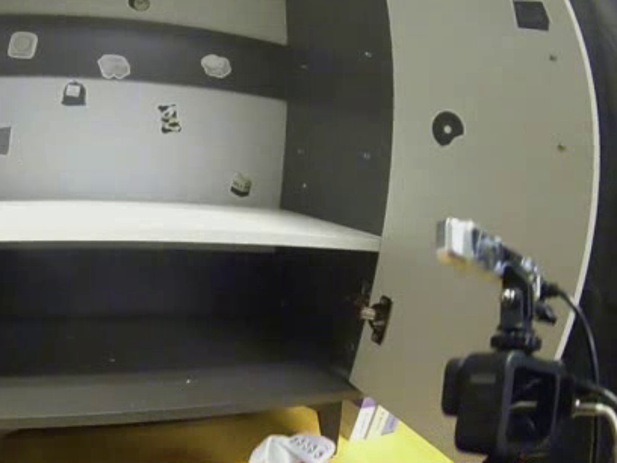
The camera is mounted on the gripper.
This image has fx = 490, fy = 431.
Range to the spot at pixel <378, 450> in millimetres? A rough figure will do.

632 millimetres

What depth does the camera see the spot at pixel <277, 185> at in millimetres? A rough figure will do.

801 millimetres

i need the depth for the spot at pixel <3, 171>
[millimetres] A rough figure will do.

570 millimetres

Tell me the distance from the viewpoint to the spot at pixel <368, 457>. [millimetres] A rough figure will do.

609 millimetres

Estimate how far the spot at pixel <368, 457> lies from the spot at pixel <262, 171> in the physical scene. [millimetres] A rough figure will do.

509 millimetres

Is it more than 1400 millimetres from the camera to the spot at pixel <372, 29>? True or false?

false

